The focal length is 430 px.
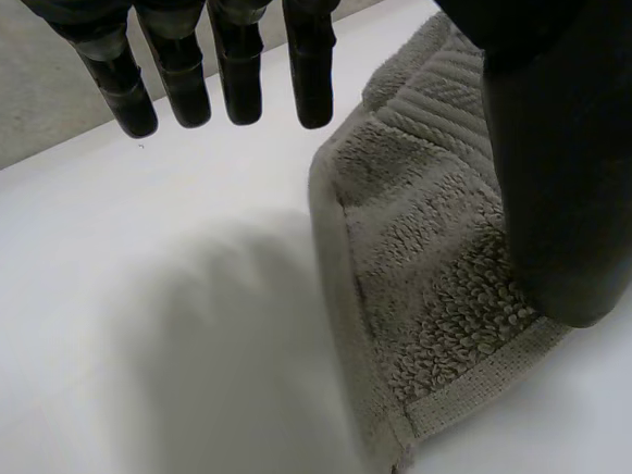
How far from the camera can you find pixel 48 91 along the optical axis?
58.7cm

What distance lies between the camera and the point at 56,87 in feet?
1.94

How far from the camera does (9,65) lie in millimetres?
553

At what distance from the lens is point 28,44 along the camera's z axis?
0.56 metres

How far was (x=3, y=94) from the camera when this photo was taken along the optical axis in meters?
0.56

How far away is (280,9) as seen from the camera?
0.76m

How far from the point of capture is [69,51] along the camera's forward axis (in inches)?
23.15
